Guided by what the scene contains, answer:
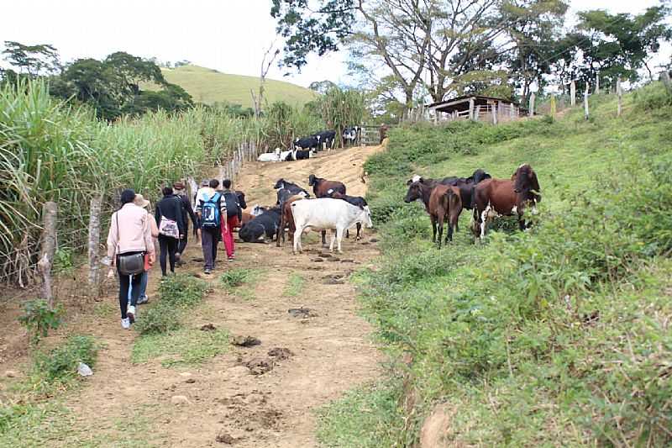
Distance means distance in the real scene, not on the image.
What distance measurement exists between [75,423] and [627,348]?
4.01 metres

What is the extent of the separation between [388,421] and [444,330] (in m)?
0.75

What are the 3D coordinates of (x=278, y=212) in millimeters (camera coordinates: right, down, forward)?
(-1322, -270, 14680)

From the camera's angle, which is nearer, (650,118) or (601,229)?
(601,229)

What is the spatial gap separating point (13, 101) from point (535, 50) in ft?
127

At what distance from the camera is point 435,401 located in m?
4.08

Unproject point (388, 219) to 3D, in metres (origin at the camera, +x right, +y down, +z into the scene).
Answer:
(1.26, -0.10, 15.34)

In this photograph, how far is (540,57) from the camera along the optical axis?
42156 mm

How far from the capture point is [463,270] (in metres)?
7.72

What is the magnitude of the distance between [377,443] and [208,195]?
695cm

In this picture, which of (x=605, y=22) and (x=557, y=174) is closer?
(x=557, y=174)

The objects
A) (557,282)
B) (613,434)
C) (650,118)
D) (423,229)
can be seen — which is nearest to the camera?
(613,434)

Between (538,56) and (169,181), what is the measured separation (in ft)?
116

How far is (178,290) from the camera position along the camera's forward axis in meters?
8.91

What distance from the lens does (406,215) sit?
48.9ft

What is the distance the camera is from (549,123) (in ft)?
73.5

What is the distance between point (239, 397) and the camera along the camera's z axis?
5.40 metres

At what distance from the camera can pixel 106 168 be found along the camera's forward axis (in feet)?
31.6

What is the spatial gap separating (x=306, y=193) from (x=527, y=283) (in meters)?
10.9

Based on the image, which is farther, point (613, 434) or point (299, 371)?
point (299, 371)

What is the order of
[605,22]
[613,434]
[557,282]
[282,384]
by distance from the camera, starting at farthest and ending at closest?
1. [605,22]
2. [282,384]
3. [557,282]
4. [613,434]

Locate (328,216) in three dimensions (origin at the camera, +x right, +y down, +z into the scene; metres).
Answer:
(-0.14, -0.15, 12.77)

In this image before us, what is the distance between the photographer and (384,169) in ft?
73.6
